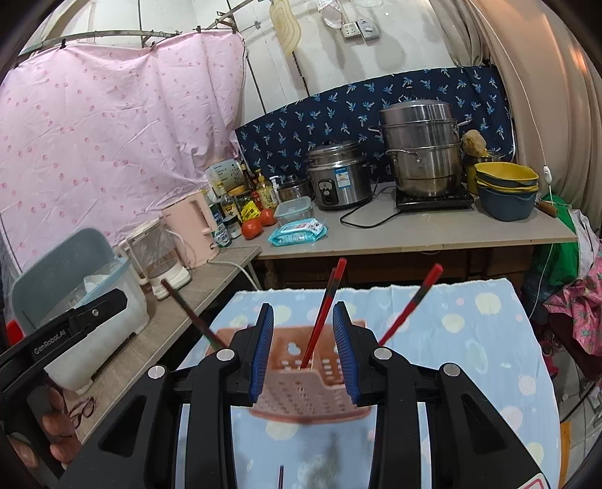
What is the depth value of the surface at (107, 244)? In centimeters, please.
~49.6 centimeters

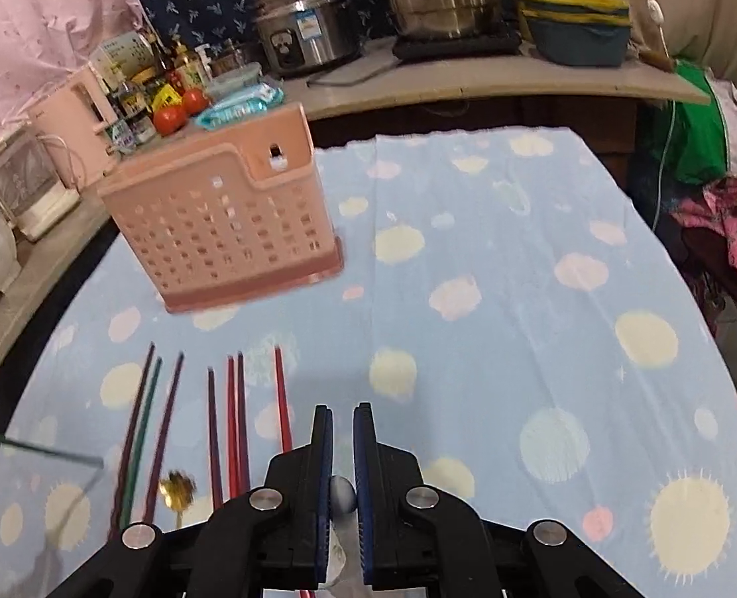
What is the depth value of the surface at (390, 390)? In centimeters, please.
~27.2 centimeters

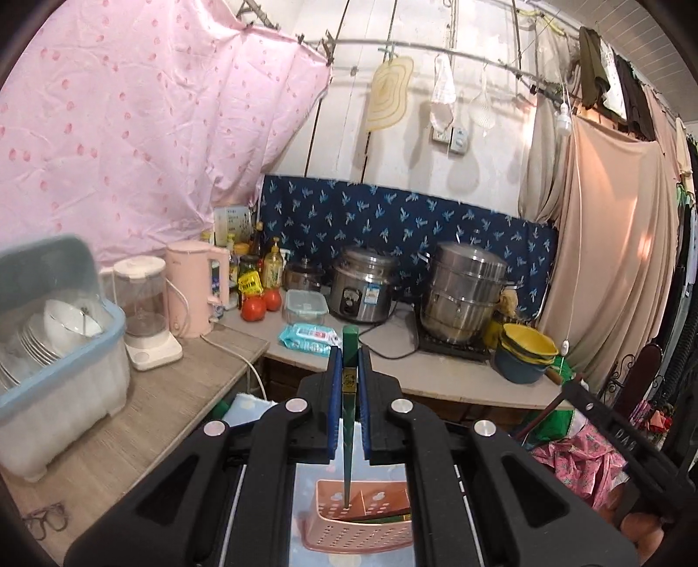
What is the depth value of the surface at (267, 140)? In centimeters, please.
~100.2 centimeters

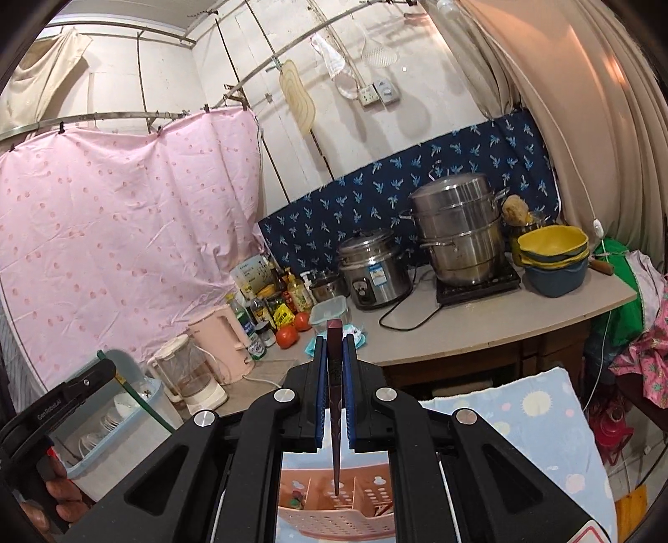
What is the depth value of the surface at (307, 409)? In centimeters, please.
~7.4 centimeters

